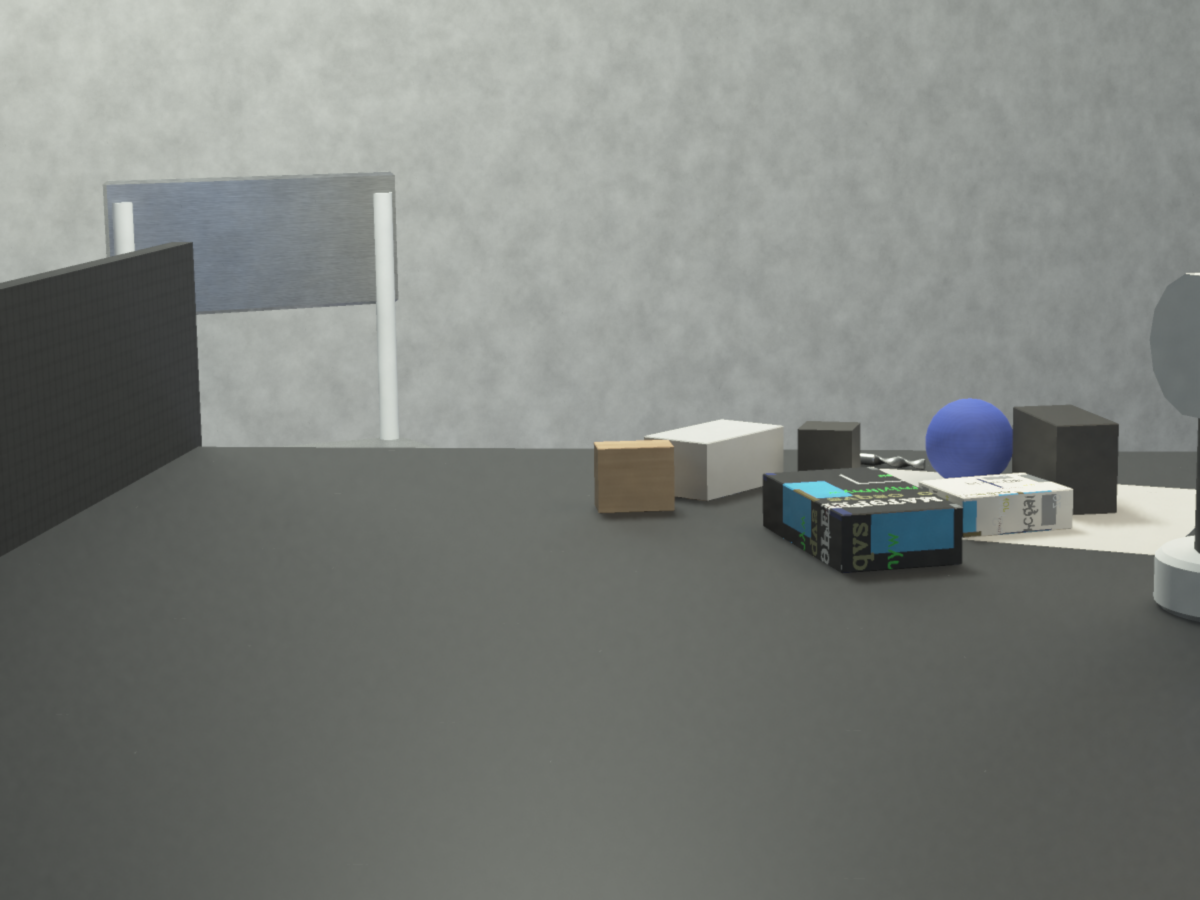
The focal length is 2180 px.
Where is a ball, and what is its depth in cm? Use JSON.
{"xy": [969, 440], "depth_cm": 170.3}
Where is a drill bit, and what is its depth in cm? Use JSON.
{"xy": [891, 461], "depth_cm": 183.2}
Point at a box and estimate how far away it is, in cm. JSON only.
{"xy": [1069, 453], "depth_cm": 161.2}
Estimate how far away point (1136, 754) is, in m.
1.050
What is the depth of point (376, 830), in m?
0.958
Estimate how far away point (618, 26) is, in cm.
426.1
